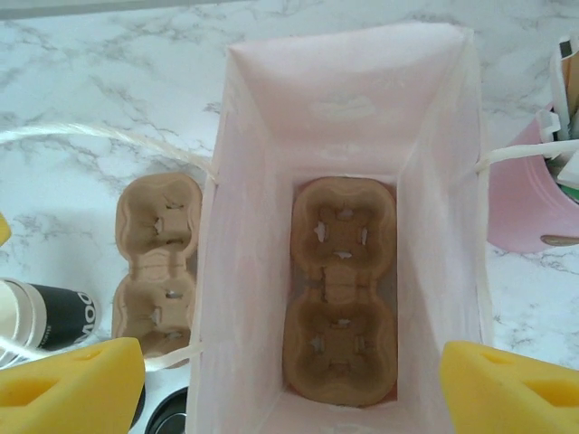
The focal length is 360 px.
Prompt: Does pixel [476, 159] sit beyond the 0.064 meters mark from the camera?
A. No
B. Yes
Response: B. Yes

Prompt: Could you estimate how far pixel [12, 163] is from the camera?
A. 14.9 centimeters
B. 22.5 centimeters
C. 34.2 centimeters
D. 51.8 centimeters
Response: D. 51.8 centimeters

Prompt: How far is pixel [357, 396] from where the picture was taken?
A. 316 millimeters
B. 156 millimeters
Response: A. 316 millimeters

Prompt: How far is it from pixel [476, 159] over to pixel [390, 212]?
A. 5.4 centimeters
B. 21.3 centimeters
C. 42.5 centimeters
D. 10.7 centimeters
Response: B. 21.3 centimeters

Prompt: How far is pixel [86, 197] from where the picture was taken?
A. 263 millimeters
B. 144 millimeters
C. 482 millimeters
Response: C. 482 millimeters

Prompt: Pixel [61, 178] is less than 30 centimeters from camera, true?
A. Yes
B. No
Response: B. No

